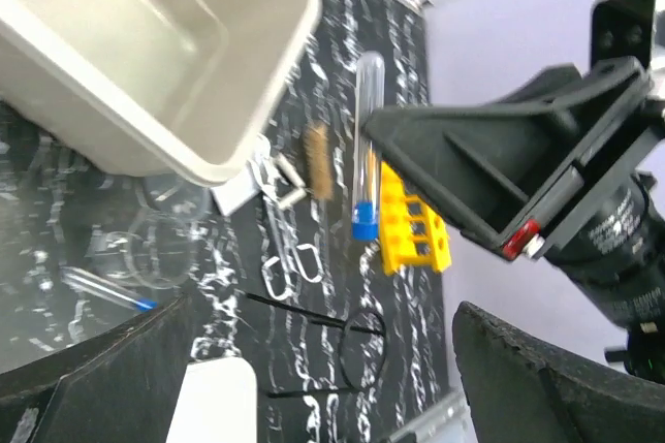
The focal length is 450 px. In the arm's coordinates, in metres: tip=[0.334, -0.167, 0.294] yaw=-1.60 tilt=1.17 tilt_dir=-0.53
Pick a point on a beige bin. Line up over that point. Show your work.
Beige bin: at (147, 75)
Going straight down, the gripper lands at: (44, 286)
Offset right in the image ≈ 0.075 m
Offset up in the image ≈ 0.189 m
Image right, in the arm's axes = (cos(yaw), sin(yaw)) = (cos(-1.60), sin(-1.60)) = (-0.029, -1.000)
Image up, in the arm's axes = (-sin(yaw), cos(yaw)) = (1.000, -0.029)
Move = offset right * image right + offset up * image up = 0.075 * (-0.029, -1.000) + 0.189 * (1.000, -0.029) = (0.187, -0.080) m
Goal = tip + move = (0.334, -0.167) + (0.187, -0.080) = (0.521, -0.247) m
Distance to move = sqrt(0.187^2 + (-0.080)^2) = 0.203 m
Lined up before the move (within 0.02 m)? 0.203 >= 0.02, so no
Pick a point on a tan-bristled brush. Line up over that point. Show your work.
Tan-bristled brush: at (317, 129)
Going straight down, the gripper lands at: (44, 286)
Offset right in the image ≈ 0.287 m
Offset up in the image ≈ 0.188 m
Image right, in the arm's axes = (cos(yaw), sin(yaw)) = (cos(-1.60), sin(-1.60)) = (-0.029, -1.000)
Image up, in the arm's axes = (-sin(yaw), cos(yaw)) = (1.000, -0.029)
Move = offset right * image right + offset up * image up = 0.287 * (-0.029, -1.000) + 0.188 * (1.000, -0.029) = (0.180, -0.292) m
Goal = tip + move = (0.334, -0.167) + (0.180, -0.292) = (0.514, -0.459) m
Distance to move = sqrt(0.180^2 + (-0.292)^2) = 0.343 m
Lined up before the move (within 0.02 m)? 0.343 >= 0.02, so no
